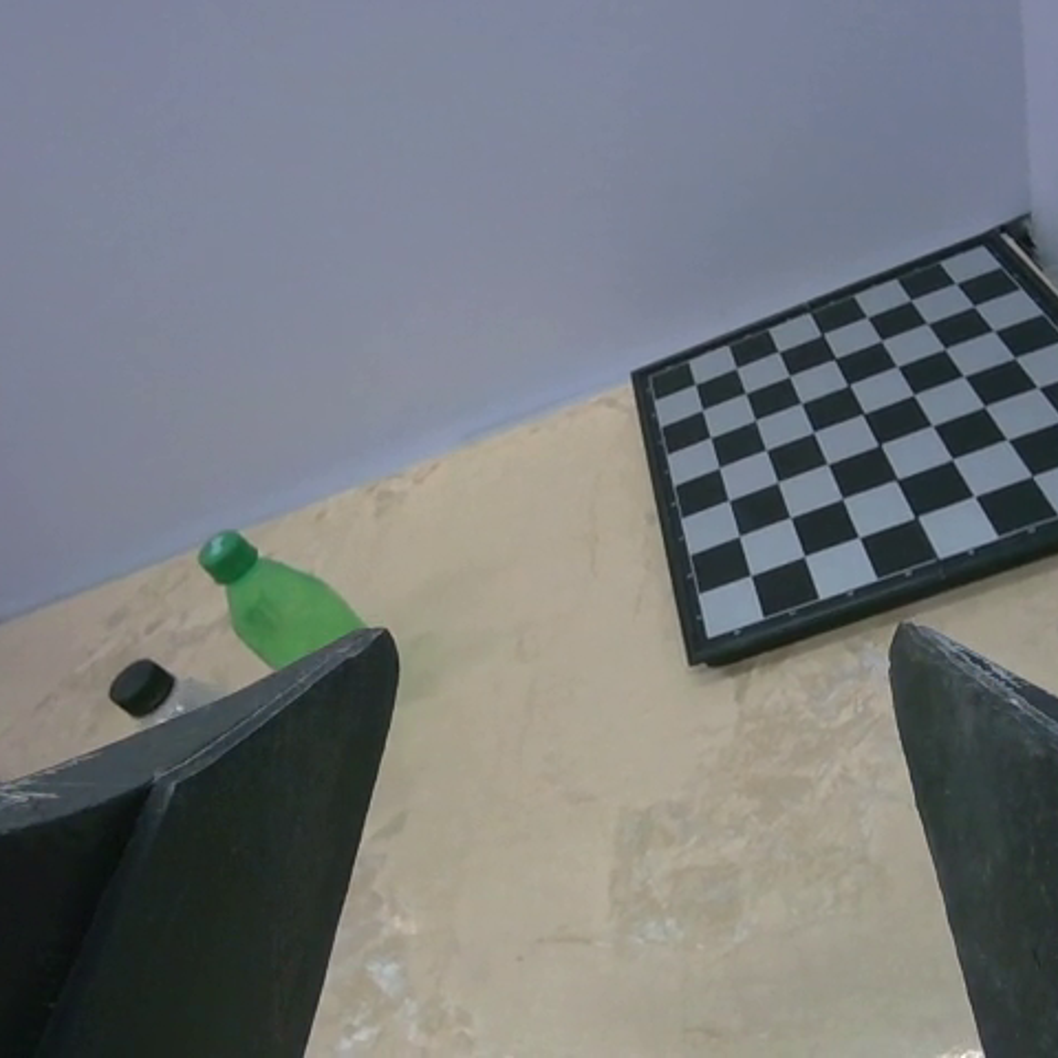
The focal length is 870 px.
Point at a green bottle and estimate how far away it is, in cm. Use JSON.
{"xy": [287, 616], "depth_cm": 55.8}
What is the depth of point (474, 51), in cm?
61.4
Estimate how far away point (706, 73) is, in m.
0.639
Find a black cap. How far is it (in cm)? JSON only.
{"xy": [139, 688], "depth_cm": 48.5}
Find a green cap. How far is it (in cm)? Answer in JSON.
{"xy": [228, 552], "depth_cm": 53.0}
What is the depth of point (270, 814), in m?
0.101
